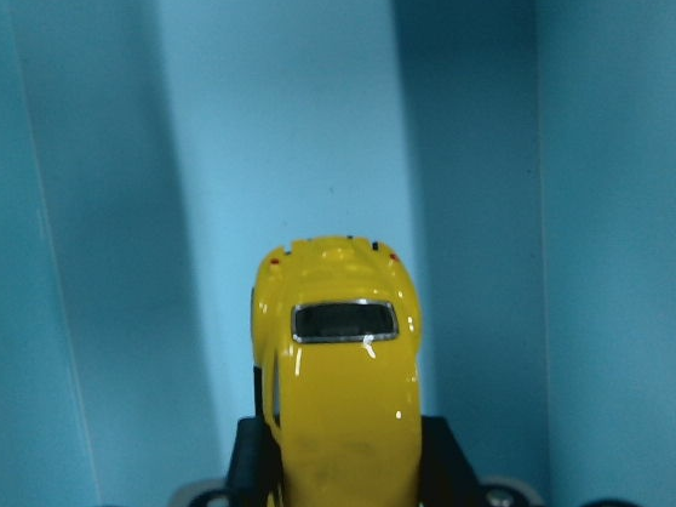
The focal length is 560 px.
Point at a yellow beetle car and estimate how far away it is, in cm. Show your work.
Position in the image: (337, 319)
Edge pixels: (262, 389), (417, 376)
Apparent size = √((417 − 262)² + (389 − 376)²) = 156 px
True size ≈ 3.9 cm
Depth = focal length × true size / apparent size = 560 × 3.9 / 156 = 14.0 cm
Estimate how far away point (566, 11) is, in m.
0.222
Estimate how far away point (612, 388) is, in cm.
22.7
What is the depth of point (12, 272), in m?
0.213
